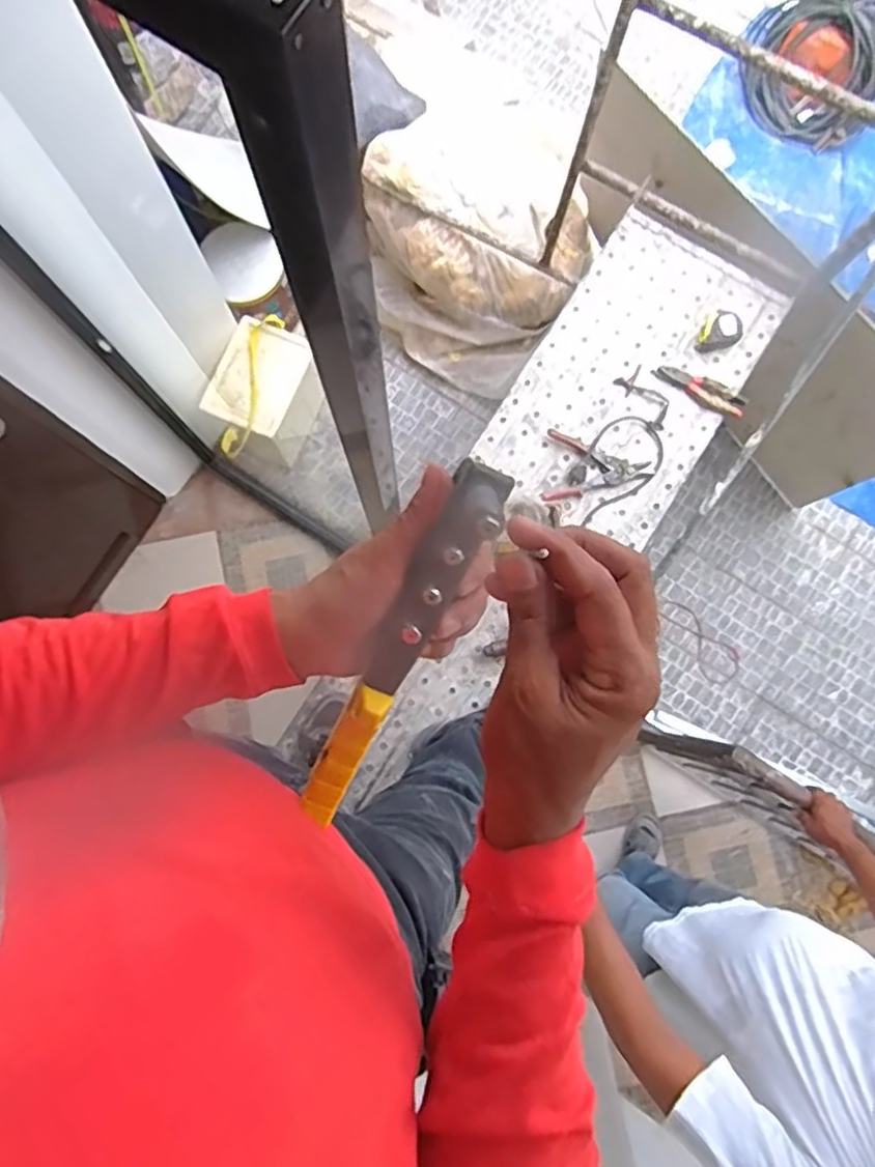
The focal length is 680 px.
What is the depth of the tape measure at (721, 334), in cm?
147.9
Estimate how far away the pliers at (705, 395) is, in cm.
147.6
